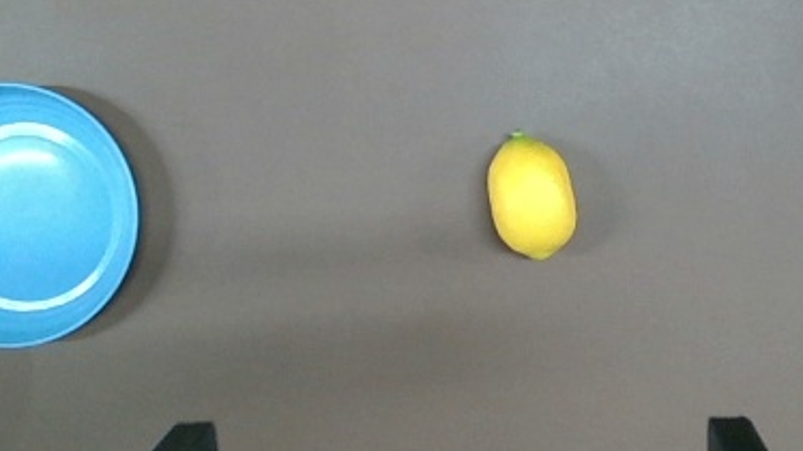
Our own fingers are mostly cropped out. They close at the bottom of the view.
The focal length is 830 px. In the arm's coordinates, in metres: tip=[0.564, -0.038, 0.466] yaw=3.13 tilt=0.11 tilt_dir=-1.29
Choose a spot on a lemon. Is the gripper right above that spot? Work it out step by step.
Lemon: at (527, 177)
Spot straight below the gripper: (519, 212)
Offset right in the picture ≈ 0.006 m
Offset up in the picture ≈ 0.024 m
Picture right, in the arm's axes = (cos(yaw), sin(yaw)) = (cos(3.13), sin(3.13)) = (-1.000, 0.012)
Picture up, in the arm's axes = (-sin(yaw), cos(yaw)) = (-0.012, -1.000)
Move = offset right · picture right + offset up · picture up = 0.006 · (-1.000, 0.012) + 0.024 · (-0.012, -1.000) = (-0.006, -0.024) m
Goal = tip + move = (0.564, -0.038) + (-0.006, -0.024) = (0.558, -0.062) m
Length of the move = √((-0.006)² + (-0.024)²) = 0.025 m
Lined up (within 0.02 m)? 0.025 ≥ 0.02, so no
